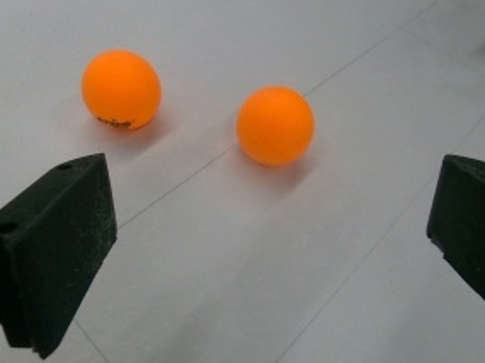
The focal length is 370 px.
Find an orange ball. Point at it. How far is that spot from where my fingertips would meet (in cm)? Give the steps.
Where the fingertips would meet: pixel (264, 188), depth ≈ 10.8 cm
Orange ball: pixel (119, 84), depth ≈ 17.9 cm
Ahead = object depth − fingertip depth = 17.9 − 10.8 = 7.1 cm
Right of the fingertips ≈ -6.7 cm
Down from the fingertips ≈ -5.4 cm
Straight-line distance = √(ahead² + right² + down²) = √(7.1² + (-6.7)² + (-5.4)²) = 11.2 cm
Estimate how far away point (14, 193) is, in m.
0.176
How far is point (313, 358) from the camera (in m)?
0.151
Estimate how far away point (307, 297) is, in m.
0.165
